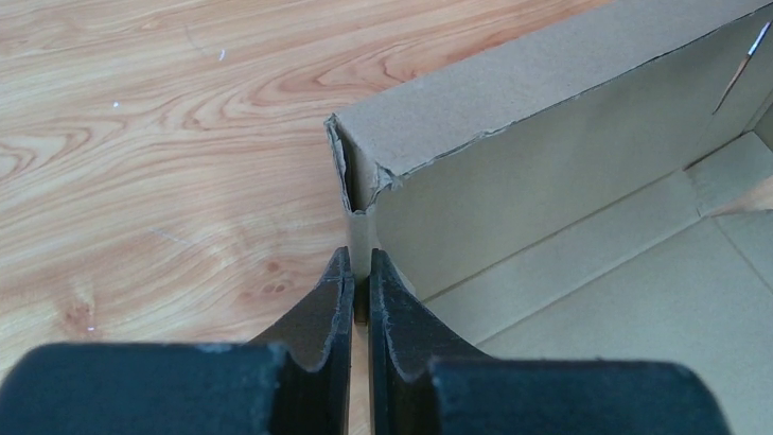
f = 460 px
Distance, please: fingertips to the box at pixel (498, 227). Round it. Answer: Roughly 8 cm
